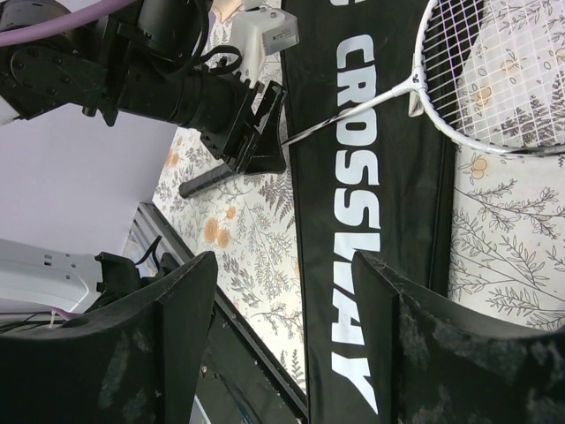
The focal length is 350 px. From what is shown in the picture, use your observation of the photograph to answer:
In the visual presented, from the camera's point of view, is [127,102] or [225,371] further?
[225,371]

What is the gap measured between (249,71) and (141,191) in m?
0.541

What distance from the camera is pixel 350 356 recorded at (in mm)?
312

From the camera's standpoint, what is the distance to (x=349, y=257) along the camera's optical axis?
0.335 m

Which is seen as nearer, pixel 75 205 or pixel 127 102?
pixel 127 102

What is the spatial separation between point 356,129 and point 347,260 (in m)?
0.134

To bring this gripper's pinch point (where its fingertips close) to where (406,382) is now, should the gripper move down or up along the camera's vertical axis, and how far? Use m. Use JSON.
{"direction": "down", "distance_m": 0.022}

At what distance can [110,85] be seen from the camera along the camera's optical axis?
0.276 m

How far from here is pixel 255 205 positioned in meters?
0.468

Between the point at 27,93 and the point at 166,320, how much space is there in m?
0.250

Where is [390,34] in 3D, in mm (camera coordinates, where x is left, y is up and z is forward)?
(-104, 179, 339)

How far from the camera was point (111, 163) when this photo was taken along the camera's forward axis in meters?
0.710

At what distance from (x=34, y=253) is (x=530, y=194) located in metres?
0.503

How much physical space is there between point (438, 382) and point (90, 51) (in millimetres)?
303

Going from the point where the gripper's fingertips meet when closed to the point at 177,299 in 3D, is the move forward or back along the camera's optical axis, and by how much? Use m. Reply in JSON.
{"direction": "back", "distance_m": 0.052}

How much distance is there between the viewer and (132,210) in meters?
0.785

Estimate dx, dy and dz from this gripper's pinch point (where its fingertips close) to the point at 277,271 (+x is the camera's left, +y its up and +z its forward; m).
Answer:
(0.008, -0.047, 0.265)

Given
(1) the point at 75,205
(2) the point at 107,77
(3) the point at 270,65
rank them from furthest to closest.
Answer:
(1) the point at 75,205, (3) the point at 270,65, (2) the point at 107,77

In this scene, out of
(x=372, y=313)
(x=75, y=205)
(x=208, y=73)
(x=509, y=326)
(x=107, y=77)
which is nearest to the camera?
(x=509, y=326)

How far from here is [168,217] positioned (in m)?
0.662

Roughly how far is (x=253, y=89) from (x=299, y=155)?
0.102 metres

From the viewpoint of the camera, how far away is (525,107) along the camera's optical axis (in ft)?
0.825

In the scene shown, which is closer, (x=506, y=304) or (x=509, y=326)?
(x=509, y=326)

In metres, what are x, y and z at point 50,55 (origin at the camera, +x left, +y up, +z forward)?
(0.161, 0.110, 0.234)

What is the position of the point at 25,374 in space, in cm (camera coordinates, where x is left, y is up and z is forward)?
(3.6, -2.2, 4.7)

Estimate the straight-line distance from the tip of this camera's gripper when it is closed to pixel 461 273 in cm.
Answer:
18.1

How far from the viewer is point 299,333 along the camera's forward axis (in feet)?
1.220
